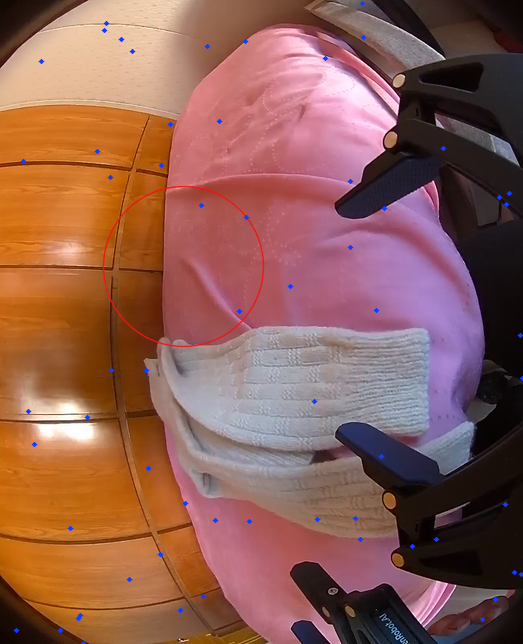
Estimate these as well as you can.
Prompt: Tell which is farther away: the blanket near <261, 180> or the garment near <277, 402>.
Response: the blanket

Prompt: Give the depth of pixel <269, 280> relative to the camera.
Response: 25.2 centimetres

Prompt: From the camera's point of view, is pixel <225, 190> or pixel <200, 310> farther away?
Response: pixel <200, 310>

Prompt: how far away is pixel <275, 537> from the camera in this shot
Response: 24.6 centimetres

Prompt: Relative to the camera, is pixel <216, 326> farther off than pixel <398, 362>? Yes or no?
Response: yes

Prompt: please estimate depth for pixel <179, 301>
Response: 45.0 centimetres

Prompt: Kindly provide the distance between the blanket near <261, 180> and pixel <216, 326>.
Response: 20.1 centimetres

